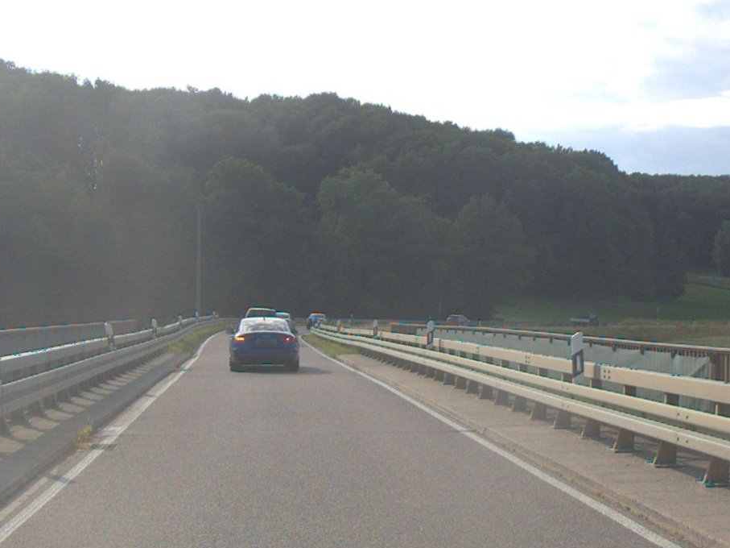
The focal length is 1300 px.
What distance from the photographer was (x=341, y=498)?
394 inches

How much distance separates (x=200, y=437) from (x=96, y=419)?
8.34 ft

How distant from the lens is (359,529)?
8.66 metres

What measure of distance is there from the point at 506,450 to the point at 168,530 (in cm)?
561

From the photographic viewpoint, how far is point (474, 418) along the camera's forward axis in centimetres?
1708

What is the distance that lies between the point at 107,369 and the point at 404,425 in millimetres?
11128

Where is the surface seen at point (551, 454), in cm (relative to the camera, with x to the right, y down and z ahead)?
(187, 172, 1292)

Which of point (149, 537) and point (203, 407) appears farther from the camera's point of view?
point (203, 407)

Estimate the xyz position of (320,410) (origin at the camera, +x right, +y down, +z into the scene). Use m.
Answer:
(-0.64, 1.87, 18.63)

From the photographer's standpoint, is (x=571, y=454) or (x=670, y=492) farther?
(x=571, y=454)

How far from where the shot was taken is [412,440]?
14435mm

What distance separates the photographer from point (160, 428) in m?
16.1

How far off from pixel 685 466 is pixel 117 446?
242 inches

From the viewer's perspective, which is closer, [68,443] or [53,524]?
[53,524]

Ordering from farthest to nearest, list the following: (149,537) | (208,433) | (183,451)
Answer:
1. (208,433)
2. (183,451)
3. (149,537)

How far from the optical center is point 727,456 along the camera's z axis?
10715 mm

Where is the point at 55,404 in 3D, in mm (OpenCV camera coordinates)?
(-4313, 1725, 18132)

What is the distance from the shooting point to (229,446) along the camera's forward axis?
14.0m

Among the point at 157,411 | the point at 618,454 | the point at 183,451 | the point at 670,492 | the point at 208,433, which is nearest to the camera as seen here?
the point at 670,492

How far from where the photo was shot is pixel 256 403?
20.1m

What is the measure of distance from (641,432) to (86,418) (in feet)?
22.5

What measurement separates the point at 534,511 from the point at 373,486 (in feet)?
5.55

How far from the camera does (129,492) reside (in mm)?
10352
